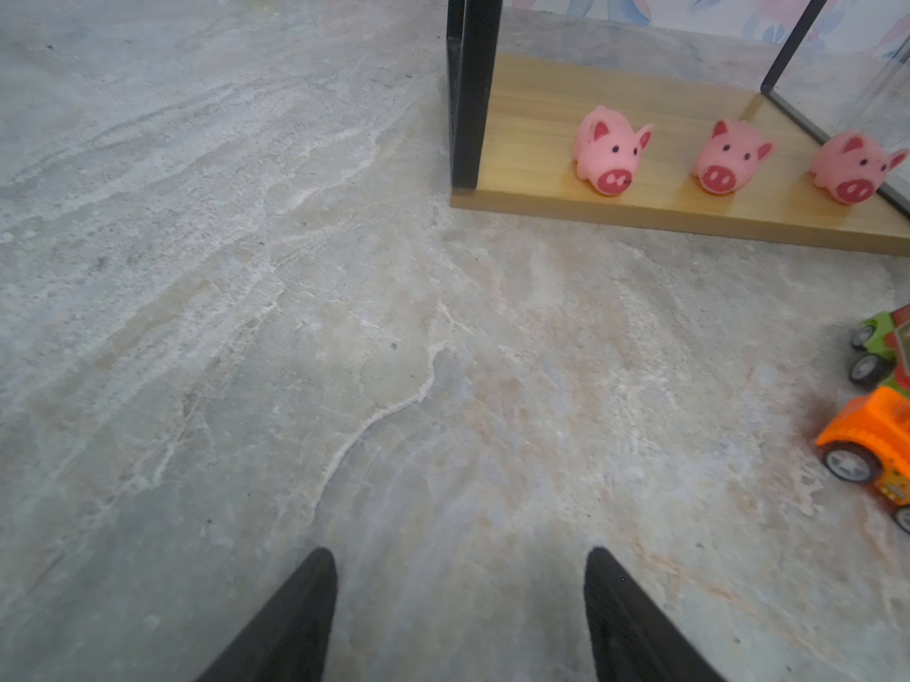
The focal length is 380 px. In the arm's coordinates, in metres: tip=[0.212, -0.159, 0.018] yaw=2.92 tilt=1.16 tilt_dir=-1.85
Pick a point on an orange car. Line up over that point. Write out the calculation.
Orange car: at (903, 446)
Going straight down, the gripper lands at: (452, 580)
Gap right in the image: about 0.143 m
Gap up in the image: about 0.033 m
Image right, in the arm's axes = (cos(yaw), sin(yaw)) = (cos(2.92), sin(2.92)) = (-0.976, 0.220)
Image up, in the arm's axes = (-sin(yaw), cos(yaw)) = (-0.220, -0.976)
Move = gap right * image right + gap up * image up = 0.143 * (-0.976, 0.220) + 0.033 * (-0.220, -0.976) = (-0.147, -0.001) m
New position = tip + move = (0.212, -0.159) + (-0.147, -0.001) = (0.065, -0.160) m
Length of the move = sqrt((-0.147)^2 + (-0.001)^2) = 0.147 m
Lined up before the move (within 0.02 m)? 0.147 >= 0.02, so no
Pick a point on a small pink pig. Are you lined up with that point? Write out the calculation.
Small pink pig: at (607, 148)
Going straight down, the gripper lands at: (452, 580)
Gap right in the image: about 0.074 m
Gap up in the image: about 0.173 m
Image right, in the arm's axes = (cos(yaw), sin(yaw)) = (cos(2.92), sin(2.92)) = (-0.976, 0.220)
Image up, in the arm's axes = (-sin(yaw), cos(yaw)) = (-0.220, -0.976)
Move = gap right * image right + gap up * image up = 0.074 * (-0.976, 0.220) + 0.173 * (-0.220, -0.976) = (-0.110, -0.153) m
New position = tip + move = (0.212, -0.159) + (-0.110, -0.153) = (0.102, -0.312) m
Length of the move = sqrt((-0.110)^2 + (-0.153)^2) = 0.188 m
Lined up (within 0.02 m)? 0.188 >= 0.02, so no
